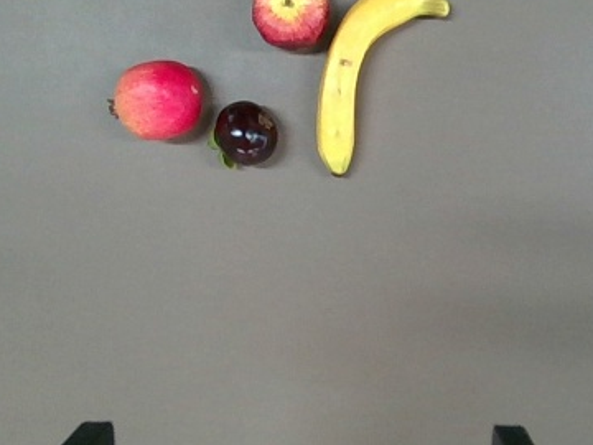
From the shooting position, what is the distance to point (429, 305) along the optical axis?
64.4 cm

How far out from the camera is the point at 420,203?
0.630m

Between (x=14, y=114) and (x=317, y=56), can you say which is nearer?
(x=317, y=56)

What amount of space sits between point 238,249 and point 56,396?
261mm

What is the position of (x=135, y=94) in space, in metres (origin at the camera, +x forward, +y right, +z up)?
(0.582, -0.143, 0.115)

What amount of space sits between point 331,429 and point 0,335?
36.9cm

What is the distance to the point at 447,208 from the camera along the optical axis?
2.058ft

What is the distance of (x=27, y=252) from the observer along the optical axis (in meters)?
0.690

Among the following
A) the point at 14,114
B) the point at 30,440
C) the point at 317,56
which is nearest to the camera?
the point at 317,56

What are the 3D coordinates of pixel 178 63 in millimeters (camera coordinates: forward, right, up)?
(604, -109, 149)

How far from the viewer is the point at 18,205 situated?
0.683 m

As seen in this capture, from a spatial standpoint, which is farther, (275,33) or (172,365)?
(172,365)

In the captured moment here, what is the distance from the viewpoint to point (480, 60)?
0.602 m

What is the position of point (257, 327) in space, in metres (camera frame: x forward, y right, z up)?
(0.670, -0.039, -0.109)

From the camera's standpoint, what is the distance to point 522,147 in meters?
0.609

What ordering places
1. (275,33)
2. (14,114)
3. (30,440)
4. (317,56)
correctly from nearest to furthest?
(275,33), (317,56), (14,114), (30,440)

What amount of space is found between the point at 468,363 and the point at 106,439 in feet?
1.817

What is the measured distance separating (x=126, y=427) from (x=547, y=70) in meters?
0.574

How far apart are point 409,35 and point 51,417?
55.4 cm

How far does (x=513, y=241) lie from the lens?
62.4 cm

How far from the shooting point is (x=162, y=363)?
690mm

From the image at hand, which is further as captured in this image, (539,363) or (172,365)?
(172,365)

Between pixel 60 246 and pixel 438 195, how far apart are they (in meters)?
0.395
